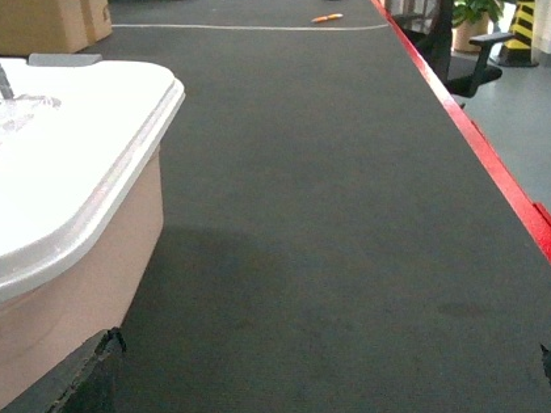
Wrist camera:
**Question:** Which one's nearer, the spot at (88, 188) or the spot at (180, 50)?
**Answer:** the spot at (88, 188)

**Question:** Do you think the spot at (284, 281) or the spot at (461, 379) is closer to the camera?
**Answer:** the spot at (461, 379)

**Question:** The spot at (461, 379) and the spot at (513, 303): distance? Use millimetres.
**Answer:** approx. 109 mm

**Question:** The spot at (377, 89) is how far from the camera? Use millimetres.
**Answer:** approx. 980 mm

